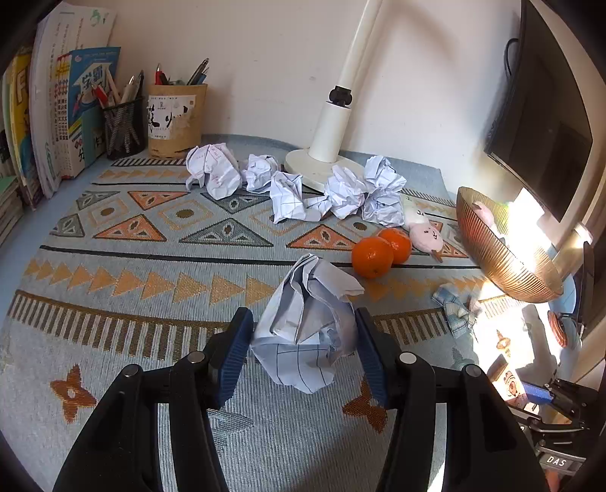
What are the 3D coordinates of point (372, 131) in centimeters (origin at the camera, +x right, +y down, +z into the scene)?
(14.8, -24.8, 41.4)

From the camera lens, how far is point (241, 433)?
9.7cm

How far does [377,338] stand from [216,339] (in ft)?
0.22

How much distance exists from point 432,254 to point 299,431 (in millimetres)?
254

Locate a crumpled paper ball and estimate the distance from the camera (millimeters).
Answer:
(309, 322), 101 millimeters

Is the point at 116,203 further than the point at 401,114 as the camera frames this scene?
No

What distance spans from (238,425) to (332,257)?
165mm

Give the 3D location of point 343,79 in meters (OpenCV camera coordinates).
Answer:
(0.065, -0.265, 0.278)

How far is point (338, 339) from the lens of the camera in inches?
3.98

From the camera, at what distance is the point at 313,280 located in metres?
0.11

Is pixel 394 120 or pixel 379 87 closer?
pixel 379 87

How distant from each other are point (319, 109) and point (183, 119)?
9.48 inches

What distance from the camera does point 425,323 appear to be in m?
0.18

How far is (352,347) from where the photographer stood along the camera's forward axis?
105mm

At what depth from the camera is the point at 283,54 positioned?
0.29m

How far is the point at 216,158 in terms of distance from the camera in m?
0.22

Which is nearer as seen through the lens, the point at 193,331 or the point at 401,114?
the point at 193,331

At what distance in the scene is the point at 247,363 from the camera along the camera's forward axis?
0.13 meters
